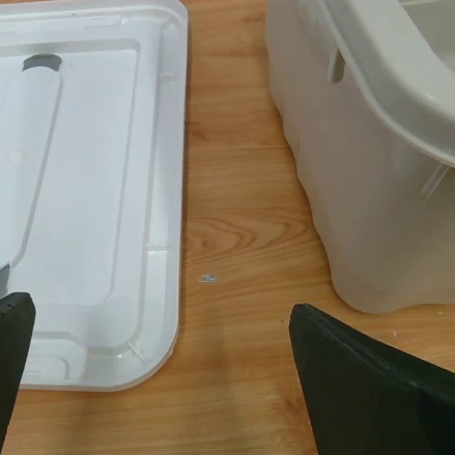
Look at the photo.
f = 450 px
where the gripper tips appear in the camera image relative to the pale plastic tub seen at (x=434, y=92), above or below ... below
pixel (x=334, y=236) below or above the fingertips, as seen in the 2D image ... above
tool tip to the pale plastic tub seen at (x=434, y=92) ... 10 cm
